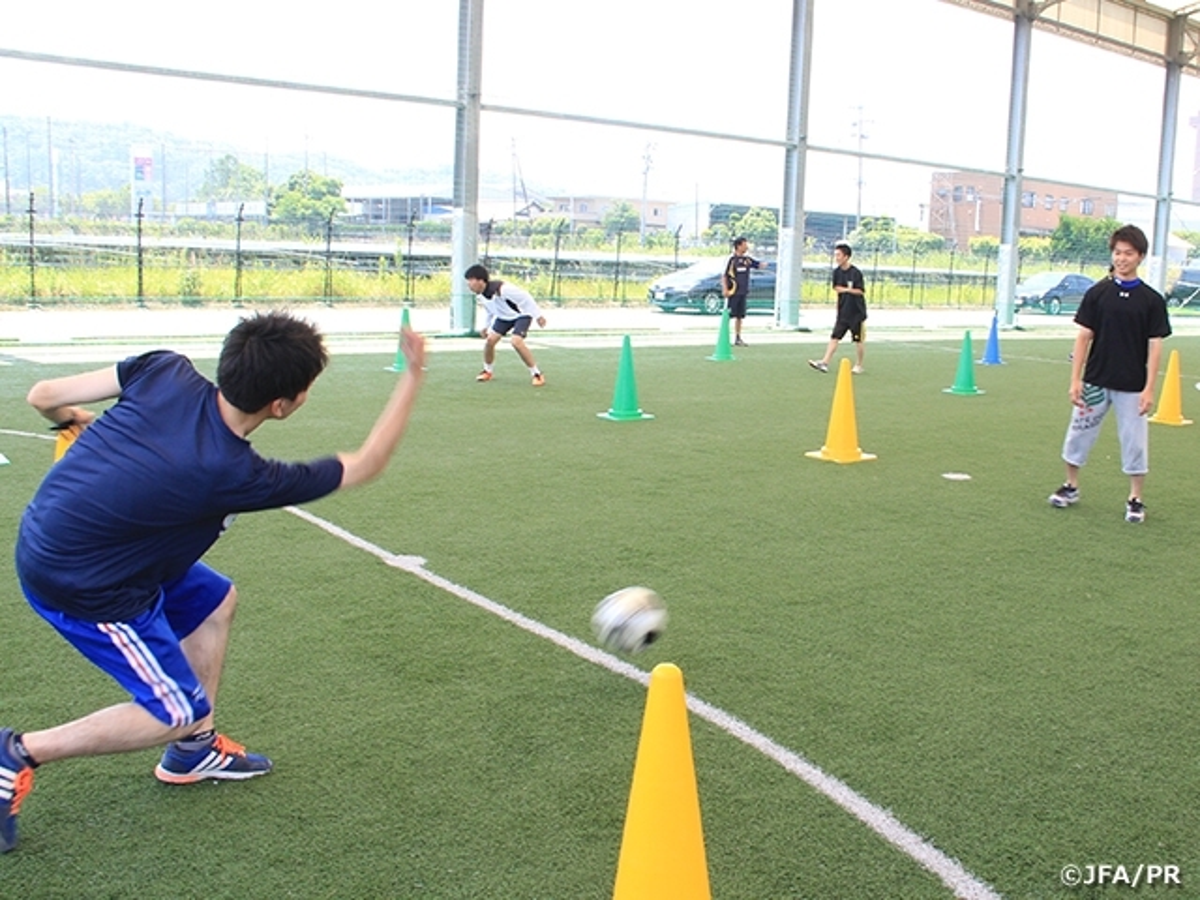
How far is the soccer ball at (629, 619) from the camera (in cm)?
410.9
